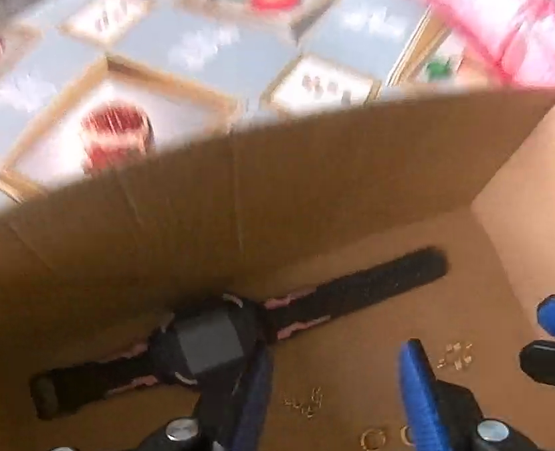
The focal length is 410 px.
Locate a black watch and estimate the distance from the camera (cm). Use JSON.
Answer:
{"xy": [210, 340], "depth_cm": 18.2}

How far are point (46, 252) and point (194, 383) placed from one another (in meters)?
0.091

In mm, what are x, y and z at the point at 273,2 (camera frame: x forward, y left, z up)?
(327, 9, 198)

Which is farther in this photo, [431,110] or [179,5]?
[179,5]

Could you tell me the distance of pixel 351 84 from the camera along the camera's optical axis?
0.935 ft

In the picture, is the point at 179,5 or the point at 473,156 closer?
the point at 473,156

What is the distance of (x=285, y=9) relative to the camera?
1.062 feet

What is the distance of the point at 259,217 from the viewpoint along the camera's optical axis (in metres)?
0.161

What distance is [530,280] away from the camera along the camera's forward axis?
0.203 meters

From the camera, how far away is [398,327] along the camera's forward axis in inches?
8.00

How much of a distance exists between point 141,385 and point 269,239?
3.67 inches

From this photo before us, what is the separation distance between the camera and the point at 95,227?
0.409 feet

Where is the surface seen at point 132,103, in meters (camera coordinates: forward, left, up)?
(0.265, 0.102, 0.085)

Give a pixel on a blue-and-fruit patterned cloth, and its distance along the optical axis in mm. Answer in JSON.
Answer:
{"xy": [197, 46], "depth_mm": 294}

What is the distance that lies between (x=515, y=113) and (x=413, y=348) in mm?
120

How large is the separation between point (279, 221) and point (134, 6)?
0.910 ft

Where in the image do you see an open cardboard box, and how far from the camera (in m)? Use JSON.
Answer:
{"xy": [331, 166], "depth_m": 0.149}

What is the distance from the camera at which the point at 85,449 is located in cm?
16.4

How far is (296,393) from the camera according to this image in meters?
0.186

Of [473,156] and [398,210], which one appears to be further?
[398,210]
